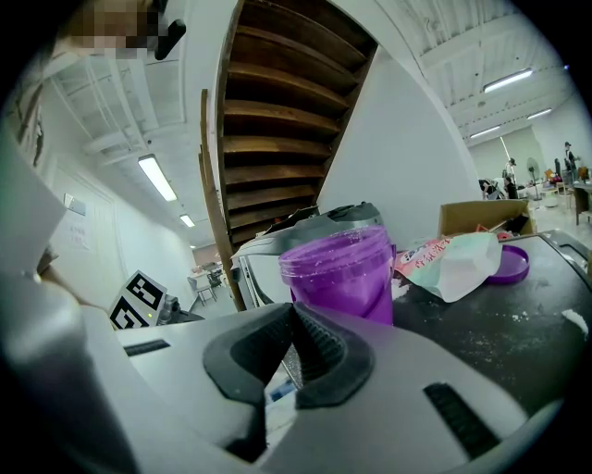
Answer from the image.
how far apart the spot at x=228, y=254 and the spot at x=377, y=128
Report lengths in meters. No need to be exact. 2.0
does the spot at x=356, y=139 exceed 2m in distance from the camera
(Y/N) N
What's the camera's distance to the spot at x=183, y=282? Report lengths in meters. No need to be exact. 2.8
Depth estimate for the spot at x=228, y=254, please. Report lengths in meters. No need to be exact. 1.5
